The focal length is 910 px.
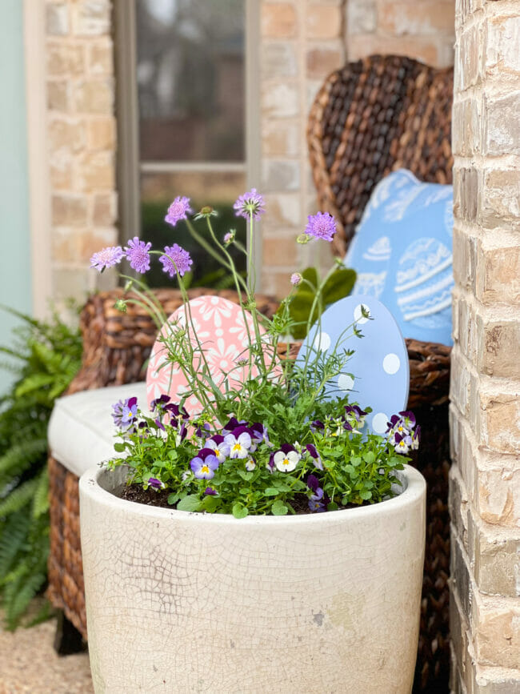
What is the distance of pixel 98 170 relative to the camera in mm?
2719

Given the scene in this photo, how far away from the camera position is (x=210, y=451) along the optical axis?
1.05 metres

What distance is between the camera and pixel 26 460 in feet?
7.33

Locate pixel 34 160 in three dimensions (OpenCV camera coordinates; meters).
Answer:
(-0.68, -0.56, 2.76)

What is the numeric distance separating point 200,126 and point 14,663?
1.70 m

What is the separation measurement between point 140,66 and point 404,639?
2.18 m

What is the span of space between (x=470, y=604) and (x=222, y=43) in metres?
2.08

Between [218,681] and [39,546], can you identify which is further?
[39,546]

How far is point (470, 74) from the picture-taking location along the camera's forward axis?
118 centimetres

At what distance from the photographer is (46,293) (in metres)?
2.82

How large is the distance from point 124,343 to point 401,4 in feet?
4.59

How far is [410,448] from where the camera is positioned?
1301 mm

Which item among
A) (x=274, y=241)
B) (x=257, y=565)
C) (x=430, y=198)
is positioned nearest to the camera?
(x=257, y=565)

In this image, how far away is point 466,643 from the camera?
1229 mm

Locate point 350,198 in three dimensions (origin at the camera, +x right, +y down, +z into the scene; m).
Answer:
(0.21, -0.35, 2.17)

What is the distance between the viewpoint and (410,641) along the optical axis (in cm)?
111

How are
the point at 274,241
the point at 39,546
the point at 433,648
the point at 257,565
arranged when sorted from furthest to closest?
the point at 274,241 → the point at 39,546 → the point at 433,648 → the point at 257,565

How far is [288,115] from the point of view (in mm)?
2682

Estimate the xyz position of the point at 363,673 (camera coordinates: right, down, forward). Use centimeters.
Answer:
(12, 38, 105)

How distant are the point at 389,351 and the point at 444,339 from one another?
1.31 feet

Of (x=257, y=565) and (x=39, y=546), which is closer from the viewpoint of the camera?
(x=257, y=565)

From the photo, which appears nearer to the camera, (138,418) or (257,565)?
(257,565)

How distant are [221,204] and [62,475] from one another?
1.32 metres
